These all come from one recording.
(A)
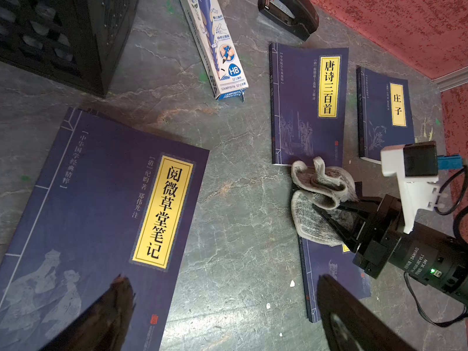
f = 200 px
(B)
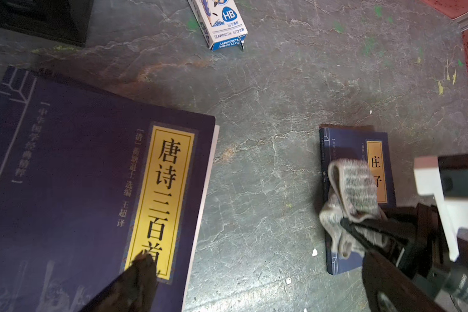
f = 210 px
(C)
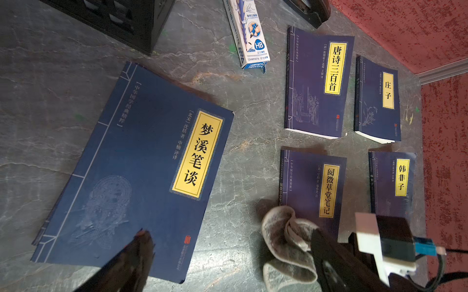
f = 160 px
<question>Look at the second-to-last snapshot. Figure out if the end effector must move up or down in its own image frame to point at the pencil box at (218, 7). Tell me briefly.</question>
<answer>Up, in its own frame.</answer>
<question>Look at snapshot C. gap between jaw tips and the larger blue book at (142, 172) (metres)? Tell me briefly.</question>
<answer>That's about 0.12 meters.</answer>
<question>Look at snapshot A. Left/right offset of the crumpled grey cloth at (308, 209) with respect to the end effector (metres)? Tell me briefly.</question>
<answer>Looks like 0.13 meters right.</answer>
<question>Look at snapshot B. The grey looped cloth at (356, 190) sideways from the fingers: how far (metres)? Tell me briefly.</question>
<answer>Around 0.12 meters right.</answer>
